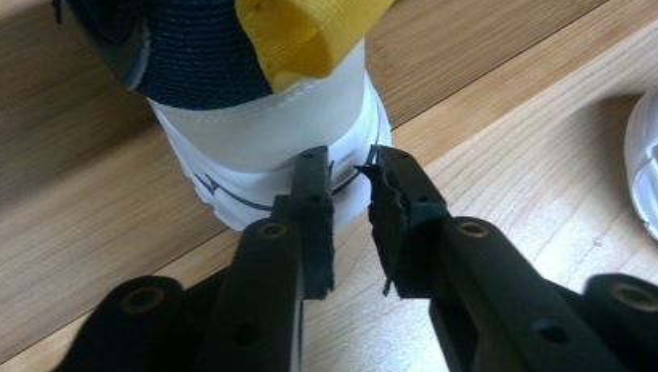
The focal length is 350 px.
depth from camera for the surface at [235, 34]
Options: 2.6 cm | 5.2 cm | 3.7 cm | 7.4 cm
Answer: 7.4 cm
Hey, which is nearer the camera, the surface at [387, 161] or the surface at [564, 58]?
Options: the surface at [564, 58] | the surface at [387, 161]
Answer: the surface at [387, 161]
Tell me: the surface at [392, 180] or the surface at [143, 8], which is nearer the camera?
Options: the surface at [143, 8] | the surface at [392, 180]
Answer: the surface at [143, 8]
distance from camera to the surface at [151, 71]?
Options: 2.2 cm | 8.3 cm | 1.1 cm | 4.2 cm
Answer: 8.3 cm
For the log: distance between the surface at [392, 180] and the surface at [77, 204]?
Options: 7.0 cm | 14.1 cm
Answer: 14.1 cm
What is the depth value of the surface at [77, 204]?
Options: 5.0 cm | 8.7 cm | 27.1 cm | 15.4 cm
Answer: 15.4 cm
how far is the surface at [143, 8] from the surface at [387, 161] in real life
Options: 3.4 cm | 10.2 cm | 4.9 cm | 7.1 cm
Answer: 7.1 cm
